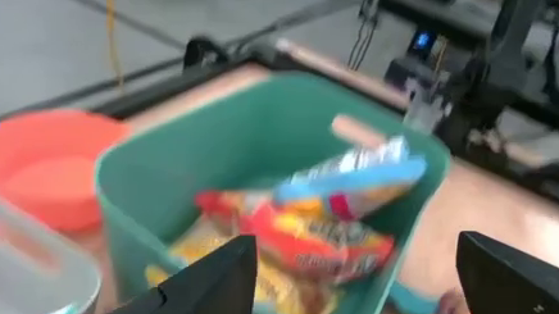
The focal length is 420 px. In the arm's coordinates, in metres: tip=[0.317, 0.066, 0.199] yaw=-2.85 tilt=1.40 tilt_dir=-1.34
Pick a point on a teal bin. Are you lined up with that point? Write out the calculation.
Teal bin: at (273, 158)
Going straight down, the gripper lands: below the picture
Error right in the picture ~ -0.009 m
Error up in the picture ~ 0.308 m
Picture right, in the arm's axes = (cos(yaw), sin(yaw)) = (cos(-2.85), sin(-2.85)) = (-0.958, -0.287)
Picture up, in the arm's axes = (-sin(yaw), cos(yaw)) = (0.287, -0.958)
Move = error right * picture right + error up * picture up = -0.009 * (-0.958, -0.287) + 0.308 * (0.287, -0.958) = (0.097, -0.292) m
Target = tip + move = (0.317, 0.066) + (0.097, -0.292) = (0.414, -0.226) m
Distance to move = sqrt(0.097**2 + (-0.292)**2) = 0.308 m
Lined up (within 0.02 m)? 0.308 >= 0.02, so no
